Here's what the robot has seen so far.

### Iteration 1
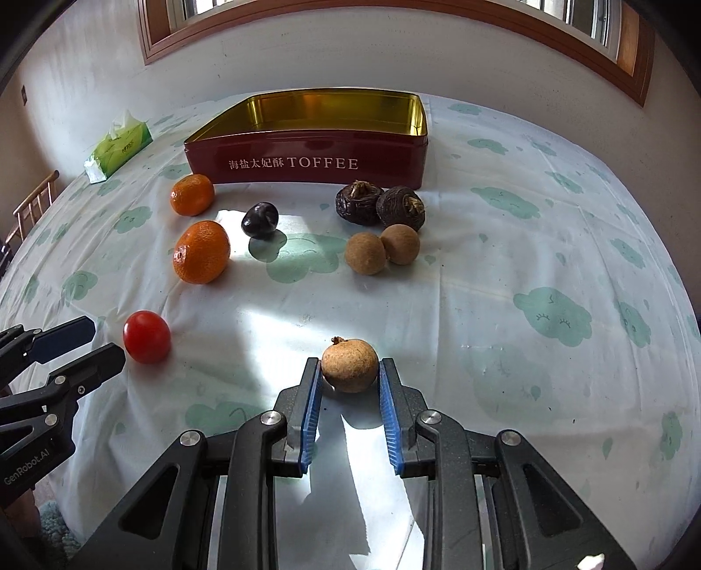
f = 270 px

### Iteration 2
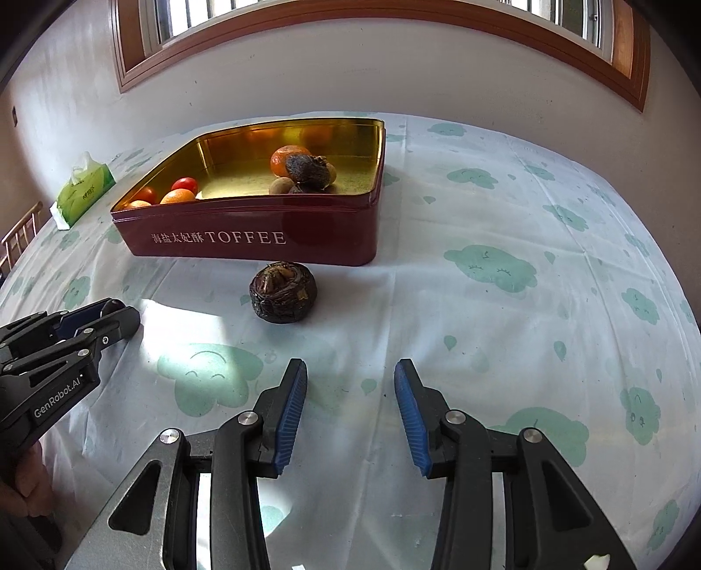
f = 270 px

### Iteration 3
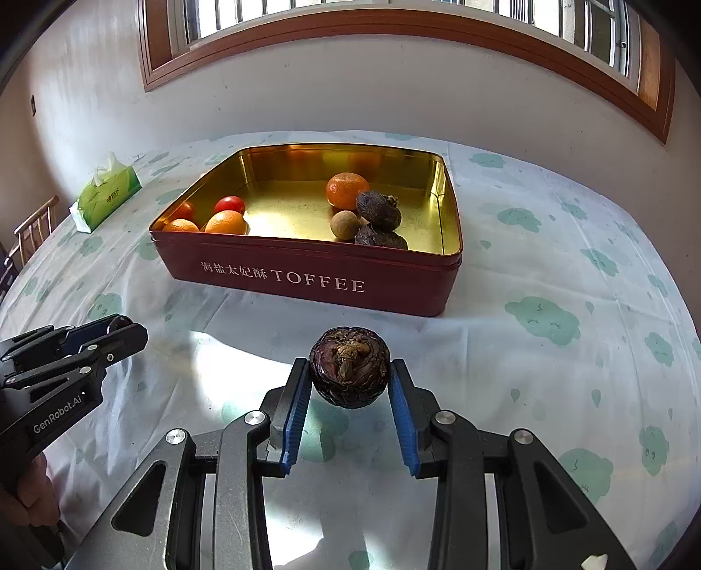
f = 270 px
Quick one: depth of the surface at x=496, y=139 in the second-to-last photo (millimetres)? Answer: 348 millimetres
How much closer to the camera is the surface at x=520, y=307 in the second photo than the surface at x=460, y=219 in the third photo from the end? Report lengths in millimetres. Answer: 44 millimetres
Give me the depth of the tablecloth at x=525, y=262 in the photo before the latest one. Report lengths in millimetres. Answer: 173 millimetres
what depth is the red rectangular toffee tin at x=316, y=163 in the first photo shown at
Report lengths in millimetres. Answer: 207 millimetres
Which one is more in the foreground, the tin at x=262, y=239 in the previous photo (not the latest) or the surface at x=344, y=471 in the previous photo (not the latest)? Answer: the surface at x=344, y=471 in the previous photo (not the latest)
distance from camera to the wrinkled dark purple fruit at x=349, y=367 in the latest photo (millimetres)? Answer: 106 millimetres
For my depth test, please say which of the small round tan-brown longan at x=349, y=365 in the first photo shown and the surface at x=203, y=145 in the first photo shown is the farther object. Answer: the surface at x=203, y=145 in the first photo shown
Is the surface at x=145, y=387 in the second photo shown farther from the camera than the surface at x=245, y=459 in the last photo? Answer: yes
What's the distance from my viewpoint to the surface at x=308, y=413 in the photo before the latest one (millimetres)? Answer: 117 millimetres
